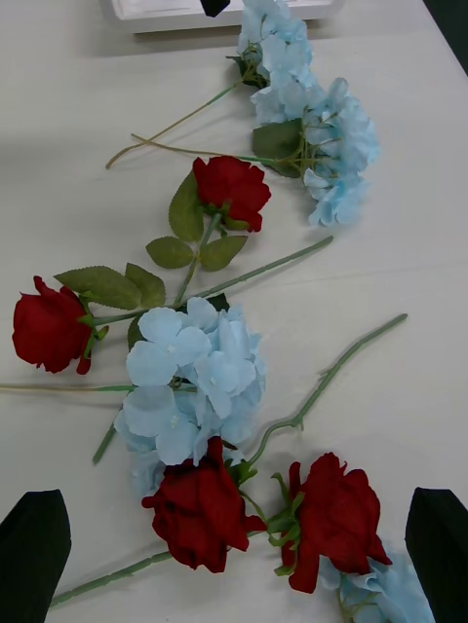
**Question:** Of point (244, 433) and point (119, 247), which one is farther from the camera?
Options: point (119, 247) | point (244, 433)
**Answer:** point (119, 247)

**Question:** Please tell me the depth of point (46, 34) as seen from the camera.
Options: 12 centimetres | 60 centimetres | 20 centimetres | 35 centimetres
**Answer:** 60 centimetres

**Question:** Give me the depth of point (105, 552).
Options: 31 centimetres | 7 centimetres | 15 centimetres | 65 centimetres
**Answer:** 31 centimetres

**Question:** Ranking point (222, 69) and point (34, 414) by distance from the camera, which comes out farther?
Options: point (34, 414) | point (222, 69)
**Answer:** point (222, 69)

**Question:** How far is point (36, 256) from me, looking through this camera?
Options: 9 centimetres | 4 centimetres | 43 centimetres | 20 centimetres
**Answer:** 43 centimetres

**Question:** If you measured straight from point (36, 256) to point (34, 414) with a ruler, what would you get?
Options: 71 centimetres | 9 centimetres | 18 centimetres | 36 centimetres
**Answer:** 18 centimetres

